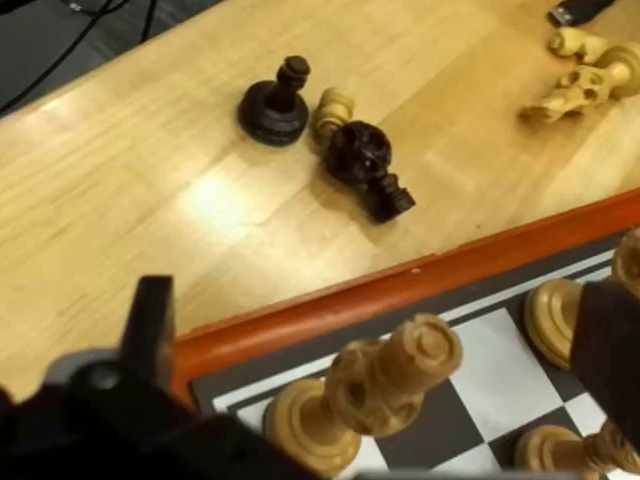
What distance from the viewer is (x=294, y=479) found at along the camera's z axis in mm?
87

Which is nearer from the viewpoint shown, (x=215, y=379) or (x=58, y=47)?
(x=215, y=379)

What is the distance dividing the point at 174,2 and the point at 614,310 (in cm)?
174.2

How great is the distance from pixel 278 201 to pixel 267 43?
9.1cm

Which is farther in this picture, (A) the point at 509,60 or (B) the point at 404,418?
(A) the point at 509,60

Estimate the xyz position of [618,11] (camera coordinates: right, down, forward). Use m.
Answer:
(0.186, -0.144, 0.481)

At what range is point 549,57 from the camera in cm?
42.6

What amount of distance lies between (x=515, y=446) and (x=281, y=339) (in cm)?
8.6

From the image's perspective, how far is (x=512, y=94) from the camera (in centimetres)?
39.6

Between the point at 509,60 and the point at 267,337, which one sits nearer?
the point at 267,337

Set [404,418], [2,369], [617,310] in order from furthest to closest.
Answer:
[2,369] > [404,418] > [617,310]

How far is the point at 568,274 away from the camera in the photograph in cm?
31.1

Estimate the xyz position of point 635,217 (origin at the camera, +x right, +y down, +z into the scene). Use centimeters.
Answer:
(14.3, -1.0, 35.2)

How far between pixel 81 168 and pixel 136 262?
0.04 meters

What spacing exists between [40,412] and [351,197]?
21.8cm

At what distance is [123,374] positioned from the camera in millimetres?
114

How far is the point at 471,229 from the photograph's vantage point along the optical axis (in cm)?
33.2

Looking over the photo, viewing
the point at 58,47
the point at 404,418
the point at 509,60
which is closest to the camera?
the point at 404,418

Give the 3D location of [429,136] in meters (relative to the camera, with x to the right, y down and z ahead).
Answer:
(0.051, -0.049, 0.355)

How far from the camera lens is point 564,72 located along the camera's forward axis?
42.4 cm

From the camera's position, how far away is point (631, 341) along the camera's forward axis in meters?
0.14

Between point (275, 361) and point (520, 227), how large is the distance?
0.450 feet

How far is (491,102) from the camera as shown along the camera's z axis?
0.39m
